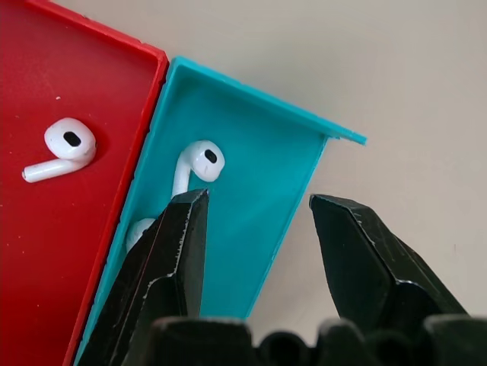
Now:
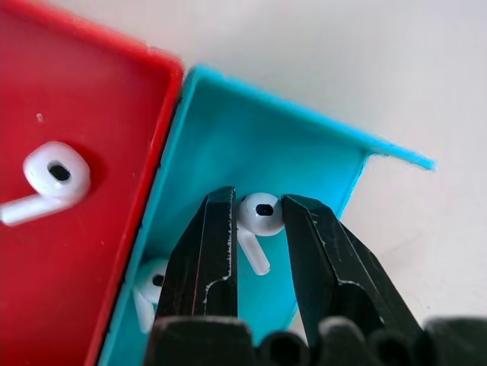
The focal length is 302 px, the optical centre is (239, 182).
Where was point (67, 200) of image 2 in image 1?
[77, 162]
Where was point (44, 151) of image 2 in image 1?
[60, 124]
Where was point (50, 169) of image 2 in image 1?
[65, 136]
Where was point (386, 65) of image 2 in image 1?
[338, 64]
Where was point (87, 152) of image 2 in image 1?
[93, 127]
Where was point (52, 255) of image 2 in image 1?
[63, 210]
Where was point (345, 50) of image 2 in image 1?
[302, 52]
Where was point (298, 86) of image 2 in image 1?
[264, 80]
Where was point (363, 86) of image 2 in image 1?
[318, 81]
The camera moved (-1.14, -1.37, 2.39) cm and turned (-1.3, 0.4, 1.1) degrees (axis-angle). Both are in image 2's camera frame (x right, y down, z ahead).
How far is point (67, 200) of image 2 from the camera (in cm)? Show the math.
Match in image 1: (77, 162)
Lens distortion: small
With the camera's turn undone = (77, 162) rotated by (1.3, -0.4, -1.1) degrees = (74, 158)
Disparity in y = 158 − 200 = -42 px
Pixels from centre = 158 − 182 = -24 px
Depth = (focal length × move down − pixels from centre × move ahead) ÷ disparity = (302 × (-1.37) − (-24) × 2.39) ÷ (-42) = (-413.74 − (-57.36)) ÷ (-42) = -356.38 ÷ (-42) = 8.5 cm
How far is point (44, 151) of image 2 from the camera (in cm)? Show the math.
Match in image 1: (60, 124)
Lens distortion: small
With the camera's turn undone = (60, 124) rotated by (1.3, -0.4, -1.1) degrees = (55, 120)
Disparity in y = 120 − 151 = -31 px
Pixels from centre = 120 − 182 = -62 px
Depth = (focal length × move down − pixels from centre × move ahead) ÷ disparity = (302 × (-1.37) − (-62) × 2.39) ÷ (-31) = (-413.74 − (-148.18)) ÷ (-31) = -265.56 ÷ (-31) = 8.6 cm
